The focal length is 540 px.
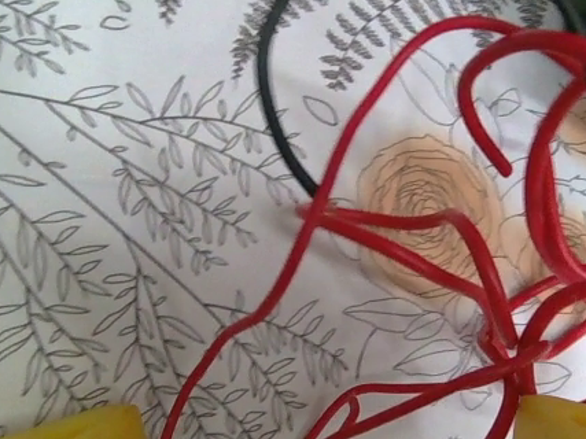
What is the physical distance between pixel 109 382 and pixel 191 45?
70mm

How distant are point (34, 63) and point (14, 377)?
0.058 m

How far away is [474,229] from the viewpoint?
12.7 cm

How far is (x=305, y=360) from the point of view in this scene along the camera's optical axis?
0.112 meters

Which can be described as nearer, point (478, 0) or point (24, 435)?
point (24, 435)

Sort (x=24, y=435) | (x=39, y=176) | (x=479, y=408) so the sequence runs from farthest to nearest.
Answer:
(x=479, y=408) → (x=39, y=176) → (x=24, y=435)

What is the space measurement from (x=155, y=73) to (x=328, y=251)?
5.2cm

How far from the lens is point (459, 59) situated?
0.135 m

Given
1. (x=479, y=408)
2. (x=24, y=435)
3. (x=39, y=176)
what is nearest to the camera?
(x=24, y=435)

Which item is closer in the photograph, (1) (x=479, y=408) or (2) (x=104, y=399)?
(2) (x=104, y=399)

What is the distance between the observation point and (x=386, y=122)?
126 mm

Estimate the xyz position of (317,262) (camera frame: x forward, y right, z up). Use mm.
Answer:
(116, 5, -9)

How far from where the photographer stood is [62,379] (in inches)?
3.84

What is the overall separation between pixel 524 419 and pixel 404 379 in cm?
3.5

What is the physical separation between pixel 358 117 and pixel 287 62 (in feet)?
0.067

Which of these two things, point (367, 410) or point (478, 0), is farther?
point (478, 0)

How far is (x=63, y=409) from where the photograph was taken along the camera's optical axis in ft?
0.318

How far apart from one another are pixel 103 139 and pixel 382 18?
7.2 centimetres

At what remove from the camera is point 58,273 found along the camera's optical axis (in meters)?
0.100

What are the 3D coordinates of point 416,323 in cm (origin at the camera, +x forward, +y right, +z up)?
(12.1, 2.8, -2.4)

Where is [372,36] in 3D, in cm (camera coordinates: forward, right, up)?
(12.8, 1.9, 4.4)

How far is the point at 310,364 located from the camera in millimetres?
112

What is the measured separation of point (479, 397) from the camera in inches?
4.83
